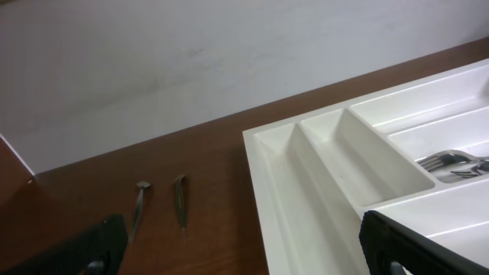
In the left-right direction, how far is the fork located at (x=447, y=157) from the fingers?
right by 25.8 cm
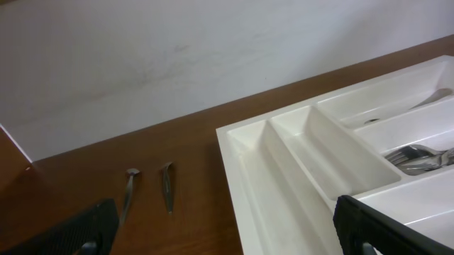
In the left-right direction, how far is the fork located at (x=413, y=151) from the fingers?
right by 24.2 cm
